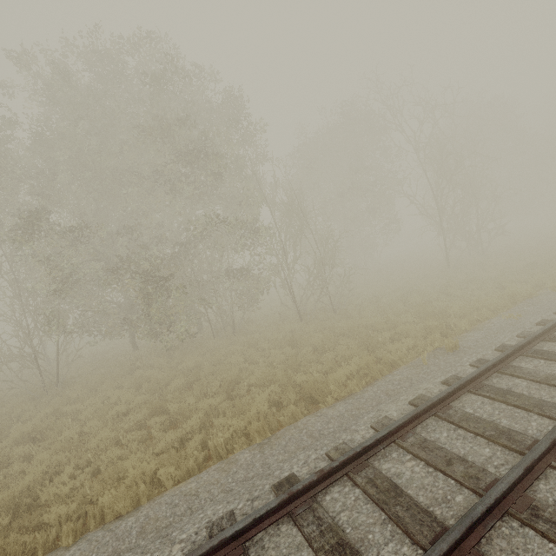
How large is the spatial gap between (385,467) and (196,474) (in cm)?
376

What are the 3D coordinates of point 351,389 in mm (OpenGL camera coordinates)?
(1819, -2765, -6887)

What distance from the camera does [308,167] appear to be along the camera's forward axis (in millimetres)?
24188

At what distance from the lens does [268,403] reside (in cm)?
752

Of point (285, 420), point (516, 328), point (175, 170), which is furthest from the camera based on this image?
point (175, 170)

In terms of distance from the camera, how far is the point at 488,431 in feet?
13.8

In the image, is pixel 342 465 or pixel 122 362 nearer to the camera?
pixel 342 465

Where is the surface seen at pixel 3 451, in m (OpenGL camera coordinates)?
(-8.12, -5.12, -8.21)

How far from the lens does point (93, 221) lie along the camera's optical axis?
52.2 feet

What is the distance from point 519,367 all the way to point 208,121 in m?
16.6

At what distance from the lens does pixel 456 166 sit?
18.4m

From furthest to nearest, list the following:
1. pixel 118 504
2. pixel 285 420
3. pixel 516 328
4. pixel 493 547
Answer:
1. pixel 516 328
2. pixel 285 420
3. pixel 118 504
4. pixel 493 547

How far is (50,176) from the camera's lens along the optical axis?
13375 mm

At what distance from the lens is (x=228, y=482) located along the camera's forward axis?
4.67 meters

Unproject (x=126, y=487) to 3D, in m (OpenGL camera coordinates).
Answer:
(-2.84, -3.94, -5.21)

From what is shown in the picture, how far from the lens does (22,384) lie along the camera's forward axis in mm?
15789

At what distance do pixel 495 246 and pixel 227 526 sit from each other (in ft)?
103

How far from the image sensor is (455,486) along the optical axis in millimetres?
3520

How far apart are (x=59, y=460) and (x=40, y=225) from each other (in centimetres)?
847

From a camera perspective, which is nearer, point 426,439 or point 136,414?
point 426,439

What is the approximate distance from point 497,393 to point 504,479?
2235mm

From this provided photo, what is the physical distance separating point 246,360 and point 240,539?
8499mm

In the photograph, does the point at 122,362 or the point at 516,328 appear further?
the point at 122,362
